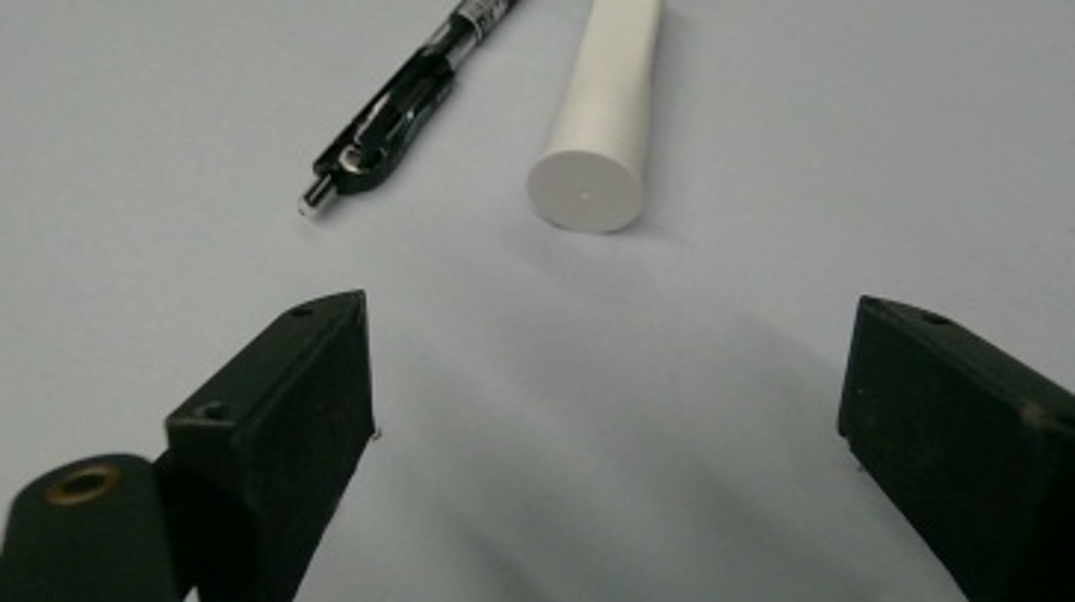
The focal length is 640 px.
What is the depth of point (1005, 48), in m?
0.181
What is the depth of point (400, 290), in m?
0.150
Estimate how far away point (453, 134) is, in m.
0.177
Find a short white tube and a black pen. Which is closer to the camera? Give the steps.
Short white tube: pixel (583, 184), depth: about 14.2 cm
Black pen: pixel (358, 160), depth: about 16.4 cm
Comparison: 14.2 < 16.4
Closer to the camera: short white tube
